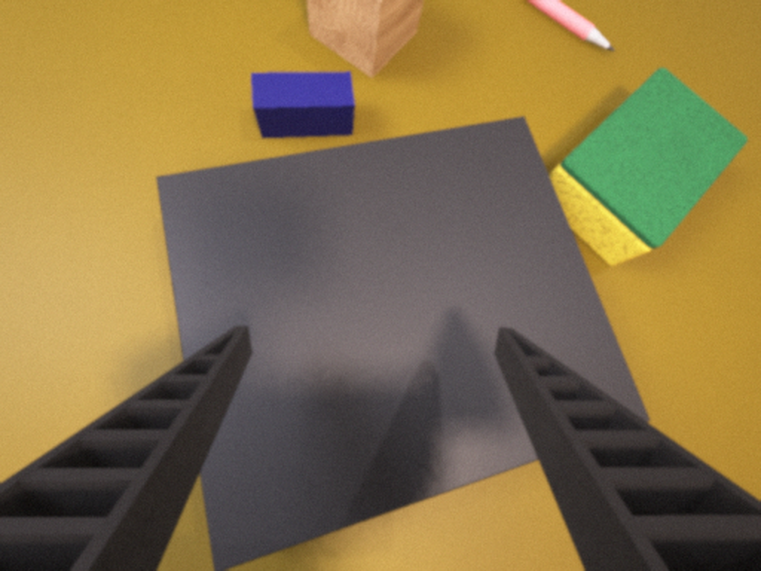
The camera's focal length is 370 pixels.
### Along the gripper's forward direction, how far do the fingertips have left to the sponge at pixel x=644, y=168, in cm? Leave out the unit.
10.4

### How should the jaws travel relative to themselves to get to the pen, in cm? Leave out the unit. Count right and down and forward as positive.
[14.2, -12.6, 21.6]

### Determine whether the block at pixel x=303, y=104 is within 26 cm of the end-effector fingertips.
Yep

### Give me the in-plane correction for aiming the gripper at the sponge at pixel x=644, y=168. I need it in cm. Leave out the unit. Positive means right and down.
[14.9, -4.0]

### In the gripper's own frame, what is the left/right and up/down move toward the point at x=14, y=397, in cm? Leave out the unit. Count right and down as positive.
[-16.9, 5.0]

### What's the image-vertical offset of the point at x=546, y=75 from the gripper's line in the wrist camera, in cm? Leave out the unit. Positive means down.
-9.1

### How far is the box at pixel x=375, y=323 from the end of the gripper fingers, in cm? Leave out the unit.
3.6

